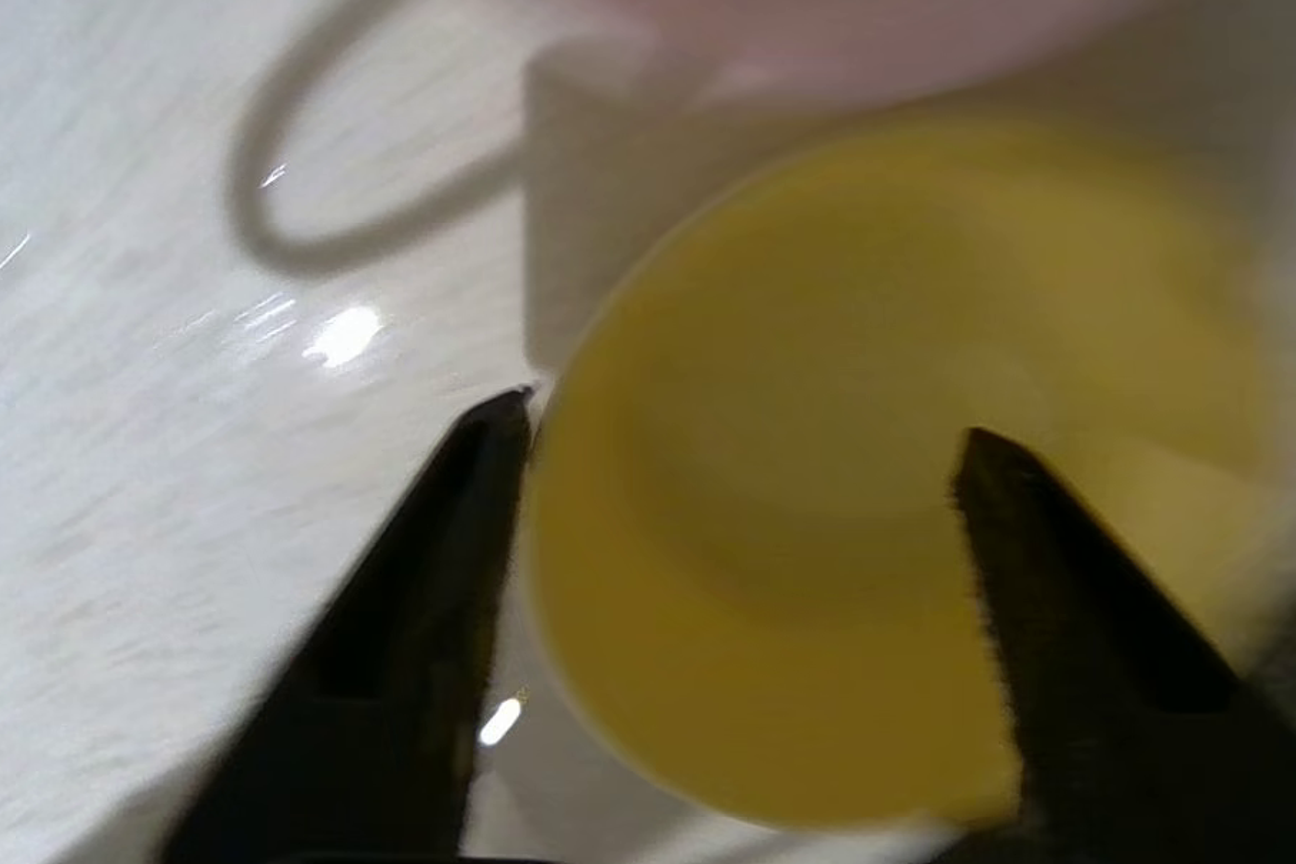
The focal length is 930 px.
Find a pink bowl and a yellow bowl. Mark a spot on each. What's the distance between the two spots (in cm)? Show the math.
Pink bowl: at (830, 24), depth ≈ 15.9 cm
Yellow bowl: at (970, 272), depth ≈ 17.5 cm
Offset in the image plane ≈ 4.9 cm
Depth offset = 17.5 − 15.9 = 1.6 cm
Distance = √(offset in the image plane² + depth offset²) = √(4.9² + 1.6²) = 5.2 cm
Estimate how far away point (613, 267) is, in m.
0.173
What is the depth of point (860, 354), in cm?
18.3
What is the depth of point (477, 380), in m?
0.179
